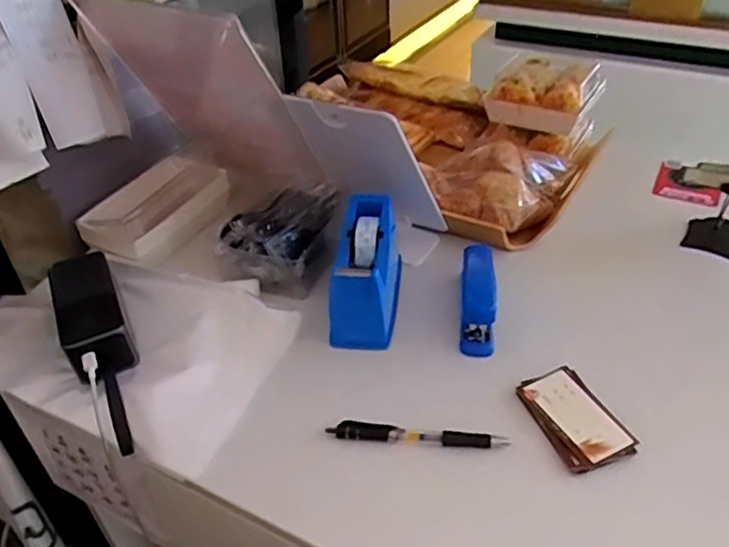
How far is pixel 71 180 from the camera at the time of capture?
0.668 meters

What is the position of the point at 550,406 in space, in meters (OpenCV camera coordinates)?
(0.152, 0.108, 0.508)

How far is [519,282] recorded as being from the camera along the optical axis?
638mm

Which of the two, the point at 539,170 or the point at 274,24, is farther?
the point at 274,24

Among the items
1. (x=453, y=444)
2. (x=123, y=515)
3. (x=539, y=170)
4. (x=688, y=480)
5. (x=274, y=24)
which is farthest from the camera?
(x=274, y=24)

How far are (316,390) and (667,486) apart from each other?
330 millimetres

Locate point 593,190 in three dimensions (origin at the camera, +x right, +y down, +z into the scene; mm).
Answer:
(267, -96, 725)

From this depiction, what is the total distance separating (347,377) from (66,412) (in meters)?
0.241

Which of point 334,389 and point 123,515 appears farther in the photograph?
point 123,515

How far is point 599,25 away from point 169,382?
1794 mm

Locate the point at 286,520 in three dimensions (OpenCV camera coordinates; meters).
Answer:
(-0.061, 0.191, 0.482)

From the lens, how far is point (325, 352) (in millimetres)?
584

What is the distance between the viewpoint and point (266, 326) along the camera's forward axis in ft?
1.896

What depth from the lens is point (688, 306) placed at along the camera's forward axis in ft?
1.972

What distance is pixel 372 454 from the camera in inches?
19.57

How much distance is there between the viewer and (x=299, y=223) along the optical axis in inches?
25.02

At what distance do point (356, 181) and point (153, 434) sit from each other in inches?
13.24

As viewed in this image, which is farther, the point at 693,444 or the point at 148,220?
the point at 148,220

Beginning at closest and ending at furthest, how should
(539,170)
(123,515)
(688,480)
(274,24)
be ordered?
1. (688,480)
2. (123,515)
3. (539,170)
4. (274,24)

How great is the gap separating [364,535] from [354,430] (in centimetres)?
8.5

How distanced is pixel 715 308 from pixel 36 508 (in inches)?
30.06

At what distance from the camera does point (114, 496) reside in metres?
0.617

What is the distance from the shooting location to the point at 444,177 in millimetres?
715
